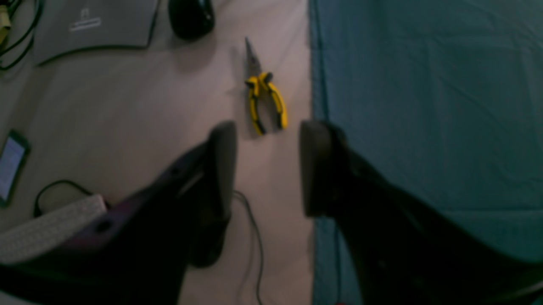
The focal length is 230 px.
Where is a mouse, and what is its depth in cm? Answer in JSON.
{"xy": [191, 18], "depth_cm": 37.5}
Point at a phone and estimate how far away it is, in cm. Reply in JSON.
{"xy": [10, 165], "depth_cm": 44.5}
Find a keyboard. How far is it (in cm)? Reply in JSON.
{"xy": [46, 229], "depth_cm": 37.6}
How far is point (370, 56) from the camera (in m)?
0.352
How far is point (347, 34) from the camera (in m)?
0.362
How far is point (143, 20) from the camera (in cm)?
41.6
